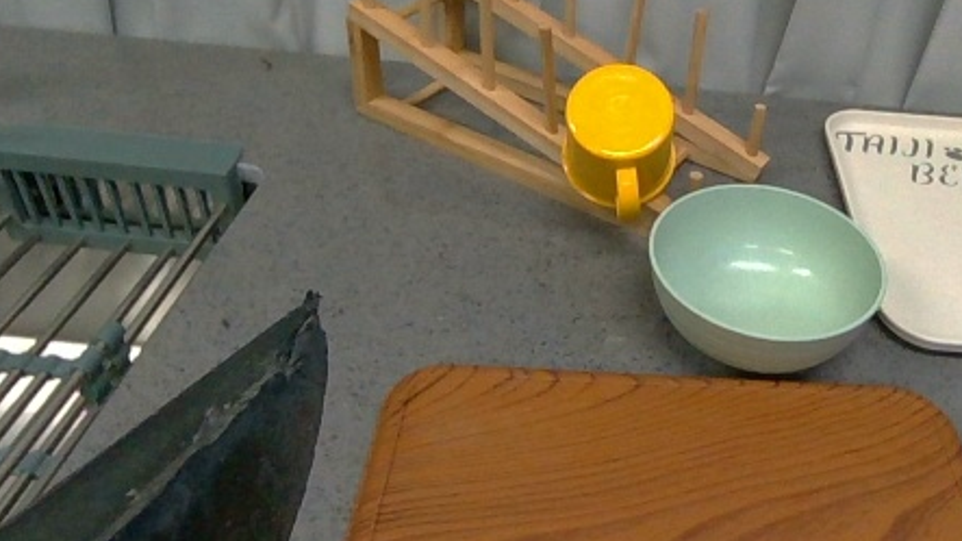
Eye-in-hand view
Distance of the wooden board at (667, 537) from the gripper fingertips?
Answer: Looks like 327 mm.
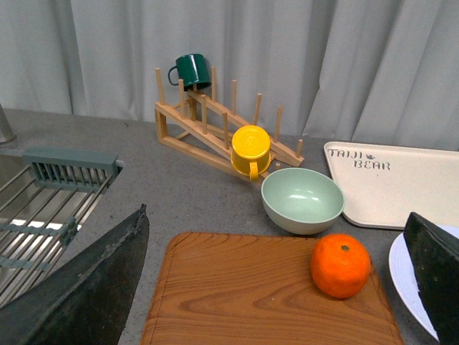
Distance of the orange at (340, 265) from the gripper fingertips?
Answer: Looks like 301 mm.
